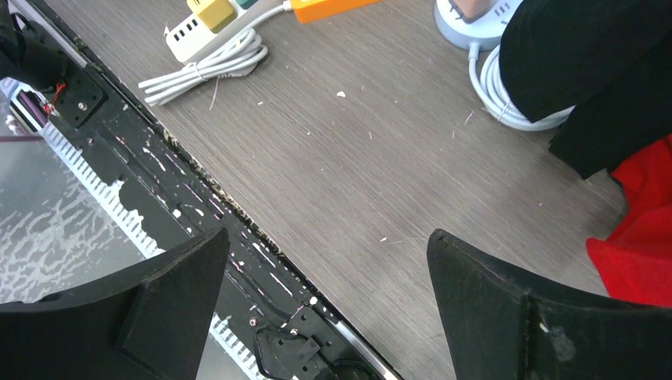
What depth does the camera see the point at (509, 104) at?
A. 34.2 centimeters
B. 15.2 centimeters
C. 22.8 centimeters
A
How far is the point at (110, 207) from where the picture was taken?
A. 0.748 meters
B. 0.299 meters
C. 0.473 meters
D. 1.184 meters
C
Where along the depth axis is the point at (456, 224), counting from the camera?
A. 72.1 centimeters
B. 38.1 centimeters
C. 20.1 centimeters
B
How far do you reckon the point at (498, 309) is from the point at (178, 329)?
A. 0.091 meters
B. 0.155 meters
A
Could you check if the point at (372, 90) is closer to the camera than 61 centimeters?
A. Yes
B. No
A
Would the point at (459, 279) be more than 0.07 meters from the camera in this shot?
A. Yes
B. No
A
